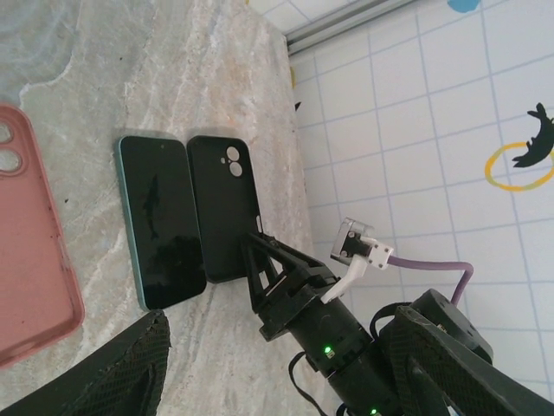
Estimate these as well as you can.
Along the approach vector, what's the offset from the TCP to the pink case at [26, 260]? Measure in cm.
10.1cm
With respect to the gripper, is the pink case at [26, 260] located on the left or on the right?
left
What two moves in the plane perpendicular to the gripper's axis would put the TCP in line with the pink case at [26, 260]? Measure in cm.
left 15.8cm / down 5.1cm
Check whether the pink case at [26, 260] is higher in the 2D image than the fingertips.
yes
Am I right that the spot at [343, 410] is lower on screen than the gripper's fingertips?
yes
